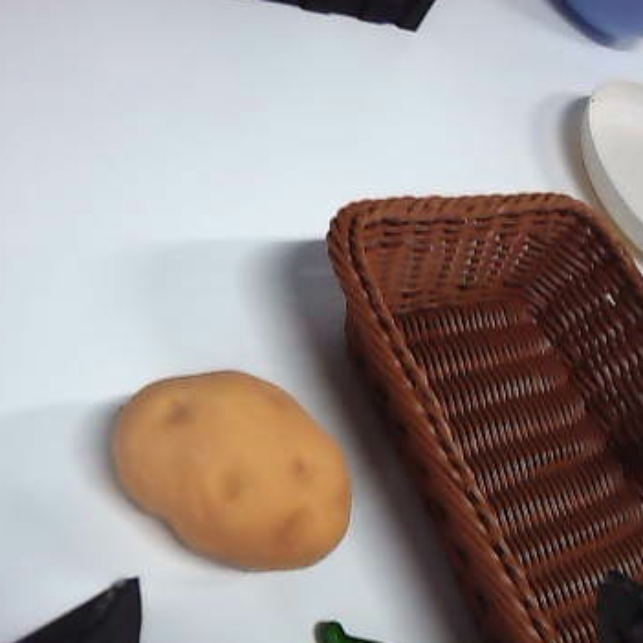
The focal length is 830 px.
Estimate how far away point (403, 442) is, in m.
0.37
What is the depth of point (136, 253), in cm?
38.4
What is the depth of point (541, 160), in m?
0.59
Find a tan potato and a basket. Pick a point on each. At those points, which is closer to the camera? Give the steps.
Tan potato: pixel (220, 453), depth ≈ 29.2 cm
Basket: pixel (530, 370), depth ≈ 45.2 cm
Comparison: 29.2 < 45.2
Closer: tan potato
